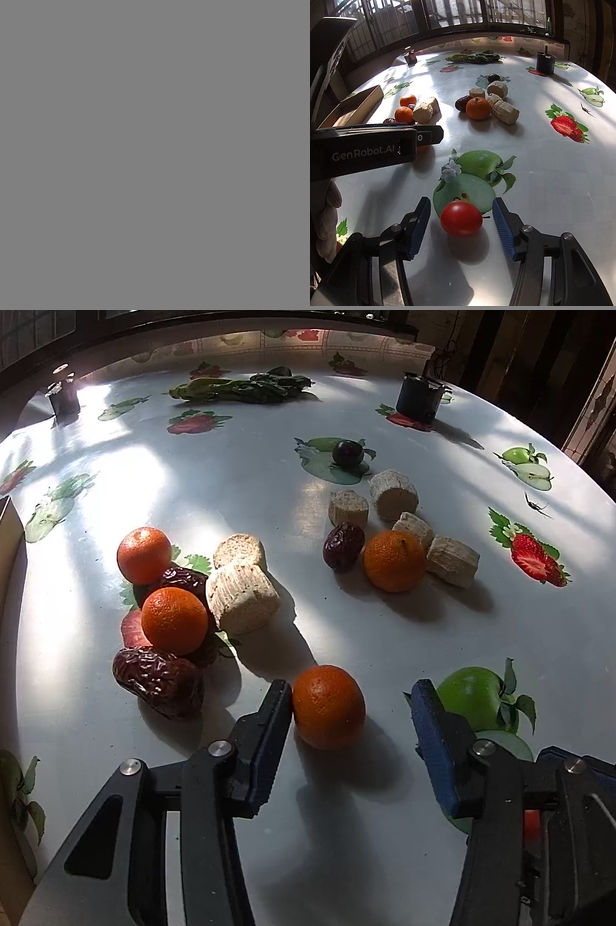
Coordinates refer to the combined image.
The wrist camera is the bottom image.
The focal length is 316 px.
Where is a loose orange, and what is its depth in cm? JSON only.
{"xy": [329, 706], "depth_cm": 10.4}
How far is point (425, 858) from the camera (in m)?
0.099
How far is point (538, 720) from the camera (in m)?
0.146
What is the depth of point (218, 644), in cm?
14.1
